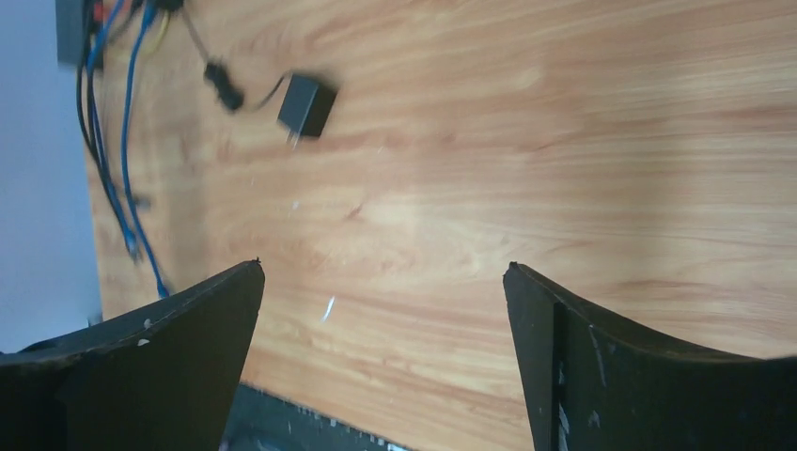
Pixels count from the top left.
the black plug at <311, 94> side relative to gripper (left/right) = left
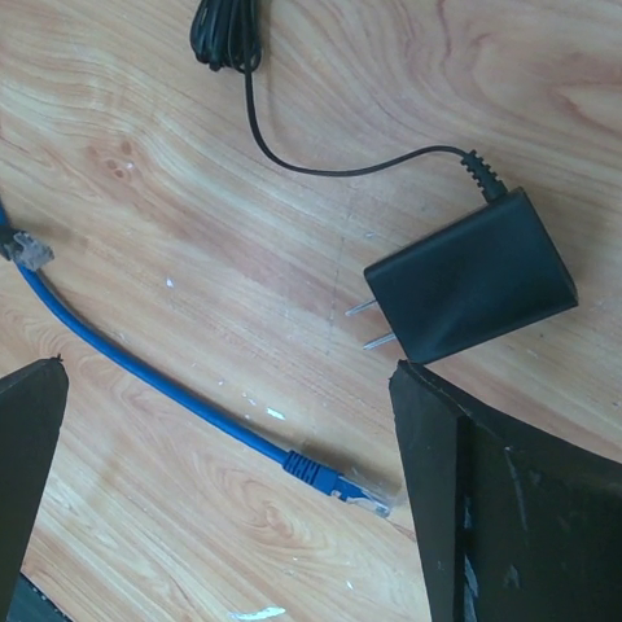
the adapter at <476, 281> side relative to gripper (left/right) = right
